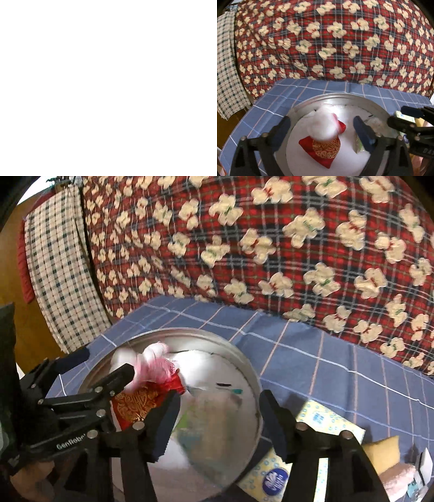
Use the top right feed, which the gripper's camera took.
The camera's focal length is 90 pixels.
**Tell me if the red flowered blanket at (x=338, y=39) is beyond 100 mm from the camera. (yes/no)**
Yes

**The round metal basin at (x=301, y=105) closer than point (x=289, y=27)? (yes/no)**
Yes

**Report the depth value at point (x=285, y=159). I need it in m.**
~0.122 m

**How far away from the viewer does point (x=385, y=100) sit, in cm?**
~31.6 cm

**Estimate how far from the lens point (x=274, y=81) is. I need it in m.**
~0.525 m

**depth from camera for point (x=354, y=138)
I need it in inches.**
~7.1 in

